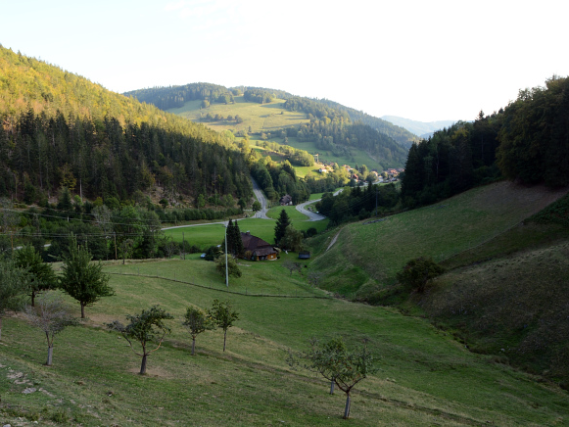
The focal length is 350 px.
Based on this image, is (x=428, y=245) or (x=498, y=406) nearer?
(x=498, y=406)

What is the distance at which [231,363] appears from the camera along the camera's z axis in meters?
27.3

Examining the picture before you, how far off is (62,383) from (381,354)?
89.1 feet

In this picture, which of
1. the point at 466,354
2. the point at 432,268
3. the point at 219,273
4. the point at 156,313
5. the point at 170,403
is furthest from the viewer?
the point at 219,273

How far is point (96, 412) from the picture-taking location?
14.6 metres

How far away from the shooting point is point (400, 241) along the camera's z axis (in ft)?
222

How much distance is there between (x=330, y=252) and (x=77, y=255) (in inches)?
2159

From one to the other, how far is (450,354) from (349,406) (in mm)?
18788

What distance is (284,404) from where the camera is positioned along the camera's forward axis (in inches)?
797

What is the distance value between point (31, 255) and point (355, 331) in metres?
34.7

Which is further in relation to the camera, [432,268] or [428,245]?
[428,245]

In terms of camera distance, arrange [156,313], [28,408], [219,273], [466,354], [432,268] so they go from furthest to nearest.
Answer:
[219,273] → [432,268] → [466,354] → [156,313] → [28,408]

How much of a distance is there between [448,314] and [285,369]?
79.0ft

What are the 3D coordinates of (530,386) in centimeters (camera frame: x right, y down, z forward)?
(1905, 1343, 2748)

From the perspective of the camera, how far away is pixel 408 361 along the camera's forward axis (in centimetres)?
3275

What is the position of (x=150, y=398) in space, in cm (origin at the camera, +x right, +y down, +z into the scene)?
(-702, 965, 1811)

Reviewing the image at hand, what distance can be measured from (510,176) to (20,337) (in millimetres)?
79702

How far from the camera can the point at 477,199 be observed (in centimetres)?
7314

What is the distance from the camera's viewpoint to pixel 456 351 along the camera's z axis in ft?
113

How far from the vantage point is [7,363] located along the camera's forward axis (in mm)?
18451

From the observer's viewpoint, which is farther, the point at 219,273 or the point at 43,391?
the point at 219,273

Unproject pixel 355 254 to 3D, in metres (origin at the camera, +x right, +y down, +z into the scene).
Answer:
(13.82, 8.04, 69.02)

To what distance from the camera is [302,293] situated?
56930mm
